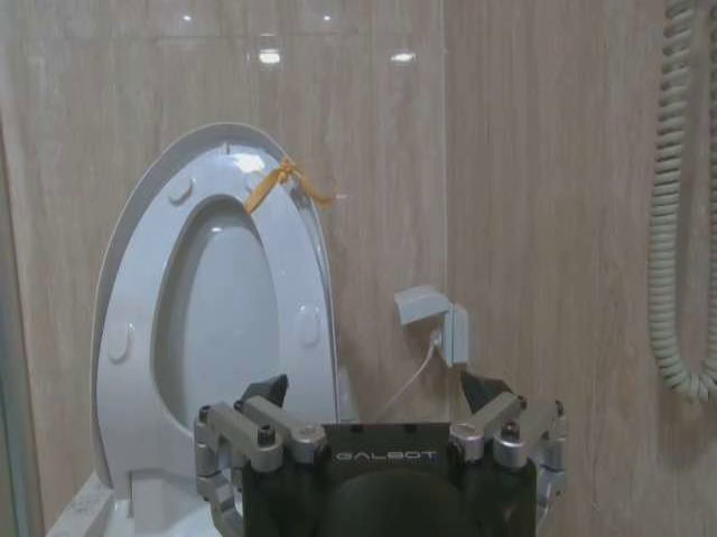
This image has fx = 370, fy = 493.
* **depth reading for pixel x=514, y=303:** 59.7 cm
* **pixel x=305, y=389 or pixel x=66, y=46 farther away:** pixel x=66, y=46
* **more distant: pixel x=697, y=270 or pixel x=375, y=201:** pixel x=375, y=201
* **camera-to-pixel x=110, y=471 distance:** 57.9 cm
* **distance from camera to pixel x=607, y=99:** 38.6 cm
